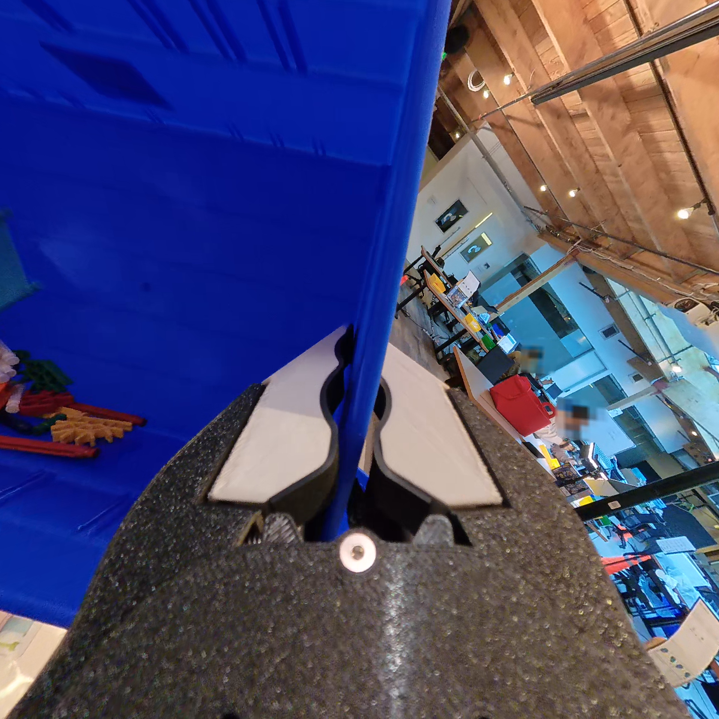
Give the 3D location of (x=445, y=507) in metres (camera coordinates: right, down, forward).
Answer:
(0.018, 0.031, 0.063)

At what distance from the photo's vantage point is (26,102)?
6.48 inches

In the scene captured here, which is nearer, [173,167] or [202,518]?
[202,518]

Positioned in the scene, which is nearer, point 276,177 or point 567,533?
point 567,533

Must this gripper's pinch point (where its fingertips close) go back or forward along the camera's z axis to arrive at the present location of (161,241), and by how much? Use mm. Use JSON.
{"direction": "forward", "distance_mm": 21}

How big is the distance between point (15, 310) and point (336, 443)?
24.4 centimetres

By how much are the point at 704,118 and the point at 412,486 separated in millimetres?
4146

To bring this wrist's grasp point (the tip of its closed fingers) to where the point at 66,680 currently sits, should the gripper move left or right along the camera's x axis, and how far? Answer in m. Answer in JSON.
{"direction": "left", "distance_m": 0.040}

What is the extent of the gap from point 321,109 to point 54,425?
8.96 inches

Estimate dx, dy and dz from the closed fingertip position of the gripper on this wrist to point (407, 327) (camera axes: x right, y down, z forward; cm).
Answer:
(76.3, -49.0, 460.0)

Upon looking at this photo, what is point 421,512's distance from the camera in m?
0.067

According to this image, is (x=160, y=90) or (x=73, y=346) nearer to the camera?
(x=160, y=90)

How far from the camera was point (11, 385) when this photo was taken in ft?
0.601

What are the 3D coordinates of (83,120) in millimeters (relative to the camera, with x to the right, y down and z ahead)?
(-150, -130, 164)

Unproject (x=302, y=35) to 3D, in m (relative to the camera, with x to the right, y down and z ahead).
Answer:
(-0.022, -0.123, 0.115)

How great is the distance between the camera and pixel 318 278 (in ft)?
0.567

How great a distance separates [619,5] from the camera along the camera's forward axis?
2.651m

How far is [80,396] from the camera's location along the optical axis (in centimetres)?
19.9

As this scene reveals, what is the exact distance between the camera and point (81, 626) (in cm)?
4.6

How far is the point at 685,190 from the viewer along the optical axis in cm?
344.5

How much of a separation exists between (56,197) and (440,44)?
0.214 meters

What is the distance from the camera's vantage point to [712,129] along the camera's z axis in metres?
2.463

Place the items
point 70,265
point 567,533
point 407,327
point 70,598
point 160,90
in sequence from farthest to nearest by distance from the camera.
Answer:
point 407,327
point 70,265
point 160,90
point 70,598
point 567,533

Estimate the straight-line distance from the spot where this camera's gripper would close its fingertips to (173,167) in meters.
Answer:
0.137

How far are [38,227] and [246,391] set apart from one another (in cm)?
19.6

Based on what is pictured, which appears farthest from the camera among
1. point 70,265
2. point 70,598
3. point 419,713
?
point 70,265

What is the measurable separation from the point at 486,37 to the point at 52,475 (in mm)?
7143
